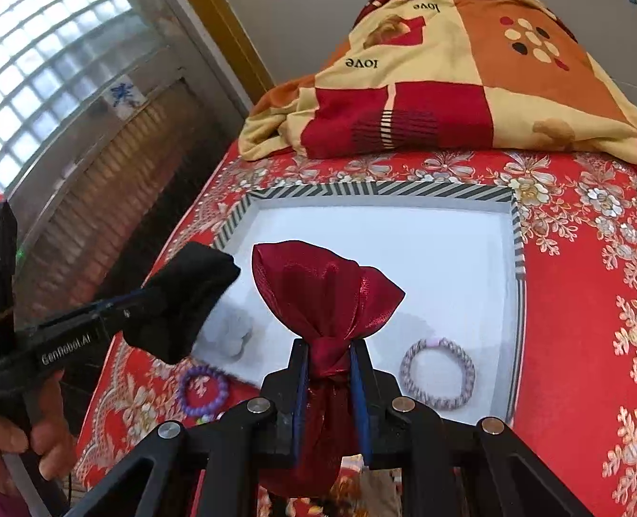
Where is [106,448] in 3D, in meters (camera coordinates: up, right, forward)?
(-0.262, -0.302, 0.265)

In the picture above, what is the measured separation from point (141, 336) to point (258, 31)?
0.81 metres

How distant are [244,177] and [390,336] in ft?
1.24

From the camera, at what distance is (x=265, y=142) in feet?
1.64

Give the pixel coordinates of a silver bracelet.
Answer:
(438, 374)

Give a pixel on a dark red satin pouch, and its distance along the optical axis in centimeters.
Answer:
[320,289], 11.6 centimeters

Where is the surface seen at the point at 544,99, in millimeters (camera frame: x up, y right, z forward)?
(215, 294, 256)

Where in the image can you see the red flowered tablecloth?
(605, 317)

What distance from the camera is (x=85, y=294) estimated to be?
0.43 meters

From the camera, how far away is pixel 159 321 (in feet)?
0.61

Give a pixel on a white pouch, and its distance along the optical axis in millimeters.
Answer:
(230, 331), 261 millimeters

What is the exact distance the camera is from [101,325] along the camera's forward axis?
5.09 inches

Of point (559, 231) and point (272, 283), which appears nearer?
point (272, 283)

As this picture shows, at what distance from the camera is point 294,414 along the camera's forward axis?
0.07 m

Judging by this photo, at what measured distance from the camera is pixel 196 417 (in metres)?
0.25

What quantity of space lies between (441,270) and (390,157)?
192 millimetres

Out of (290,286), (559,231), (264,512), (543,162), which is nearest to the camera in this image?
(290,286)

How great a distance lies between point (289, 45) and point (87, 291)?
0.76 meters

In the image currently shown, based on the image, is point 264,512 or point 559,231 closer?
point 264,512

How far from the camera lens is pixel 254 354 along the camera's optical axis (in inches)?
10.69

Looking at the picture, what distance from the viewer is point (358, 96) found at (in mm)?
400

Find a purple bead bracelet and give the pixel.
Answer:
(204, 388)
